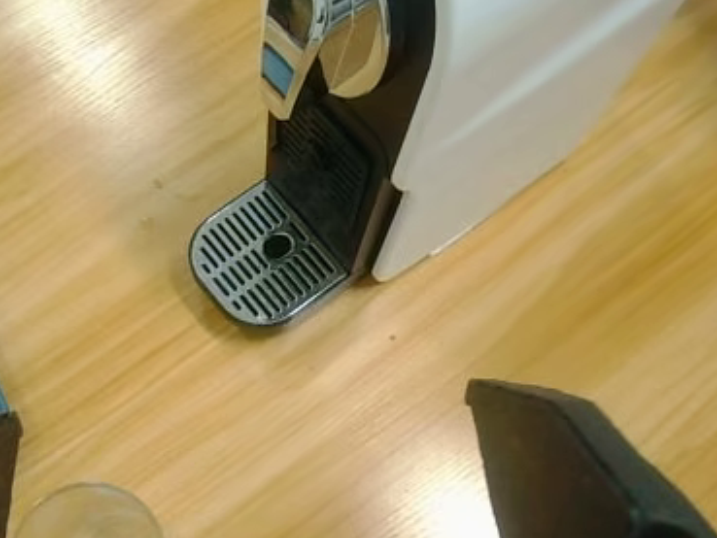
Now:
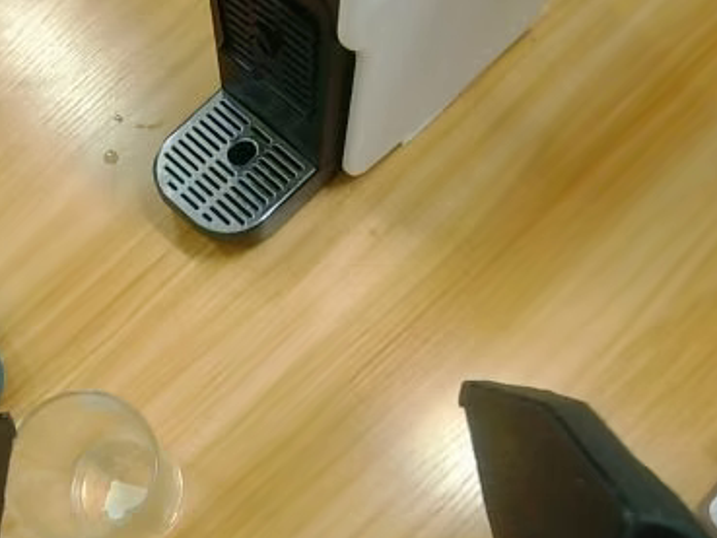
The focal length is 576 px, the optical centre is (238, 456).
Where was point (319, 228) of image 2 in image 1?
[342, 325]
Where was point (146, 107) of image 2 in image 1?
[187, 178]
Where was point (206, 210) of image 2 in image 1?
[236, 298]
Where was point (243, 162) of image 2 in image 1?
[277, 256]
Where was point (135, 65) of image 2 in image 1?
[180, 132]
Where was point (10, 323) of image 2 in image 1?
[25, 375]
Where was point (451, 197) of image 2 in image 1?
[471, 314]
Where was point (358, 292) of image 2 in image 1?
[372, 394]
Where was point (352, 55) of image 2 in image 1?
[400, 192]
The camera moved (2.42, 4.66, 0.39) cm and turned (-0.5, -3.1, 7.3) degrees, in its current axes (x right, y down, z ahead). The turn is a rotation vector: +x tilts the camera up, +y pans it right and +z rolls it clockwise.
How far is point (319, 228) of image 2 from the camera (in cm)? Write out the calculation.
In image 1: (342, 325)
Lens distortion: small
Without the rotation = (342, 325) rotated by (0.5, 3.1, -7.3) degrees = (357, 304)
Disparity in y = 304 - 228 = 76 px
Pixels from centre = 304 - 456 = -152 px
Depth = (focal length · move down - pixels from centre · move ahead) / disparity = (576 · 4.66 - (-152) · 0.39) / 76 = (2684.16 - (-59.28)) / 76 = 2743.44 / 76 = 36.1 cm
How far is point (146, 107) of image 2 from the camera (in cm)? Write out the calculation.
In image 1: (187, 178)
Lens distortion: small
Without the rotation = (187, 178) rotated by (0.5, 3.1, -7.3) degrees = (183, 180)
Disparity in y = 180 - 107 = 73 px
Pixels from centre = 180 - 456 = -276 px
Depth = (focal length · move down - pixels from centre · move ahead) / disparity = (576 · 4.66 - (-276) · 0.39) / 73 = (2684.16 - (-107.64)) / 73 = 2791.8 / 73 = 38.2 cm
